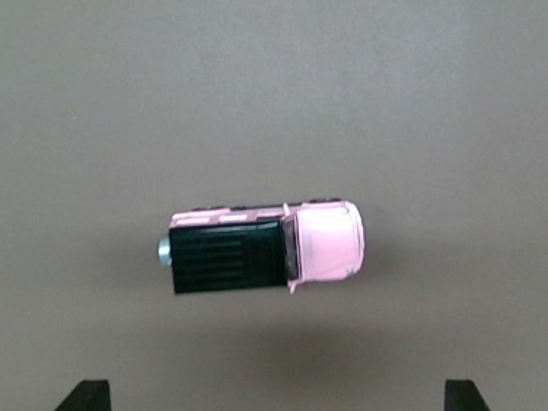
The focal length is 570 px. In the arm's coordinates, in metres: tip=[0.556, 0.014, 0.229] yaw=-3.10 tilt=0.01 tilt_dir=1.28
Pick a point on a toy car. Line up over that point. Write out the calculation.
Toy car: pixel (289, 245)
Going straight down, the gripper lands at: (299, 247)
Gap right in the image ~ -0.006 m
Gap up in the image ~ 0.001 m
Image right, in the arm's axes = (cos(yaw), sin(yaw)) = (cos(-3.10), sin(-3.10)) = (-0.999, -0.042)
Image up, in the arm's axes = (-sin(yaw), cos(yaw)) = (0.042, -0.999)
Move = gap right * image right + gap up * image up = -0.006 * (-0.999, -0.042) + 0.001 * (0.042, -0.999) = (0.006, -0.001) m
Goal = tip + move = (0.556, 0.014) + (0.006, -0.001) = (0.562, 0.013) m
Distance to move = sqrt(0.006**2 + (-0.001)**2) = 0.006 m
Lined up before the move (within 0.02 m)? 0.006 < 0.02, so yes
